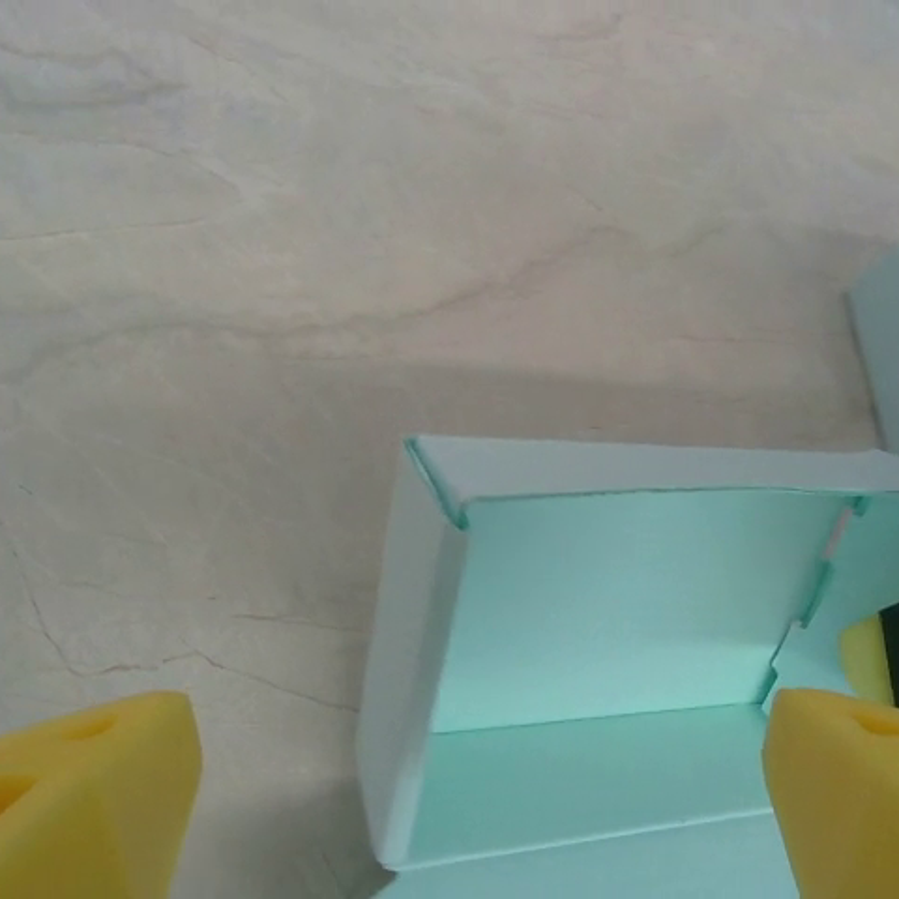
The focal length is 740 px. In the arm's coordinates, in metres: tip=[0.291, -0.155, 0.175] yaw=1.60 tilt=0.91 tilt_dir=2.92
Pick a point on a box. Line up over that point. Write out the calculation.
Box: pixel (600, 609)
Going straight down, the gripper lands at: (327, 761)
Offset right in the image ≈ 0.067 m
Offset up in the image ≈ 0.039 m
Image right, in the arm's axes = (cos(yaw), sin(yaw)) = (cos(1.60), sin(1.60)) = (-0.029, 1.000)
Image up, in the arm's axes = (-sin(yaw), cos(yaw)) = (-1.000, -0.029)
Move = offset right × image right + offset up × image up = 0.067 × (-0.029, 1.000) + 0.039 × (-1.000, -0.029) = (-0.041, 0.066) m
Target = tip + move = (0.291, -0.155) + (-0.041, 0.066) = (0.250, -0.089) m
Length of the move = √((-0.041)² + 0.066²) = 0.078 m
Already lined up (within 0.02 m)? 0.078 ≥ 0.02, so no
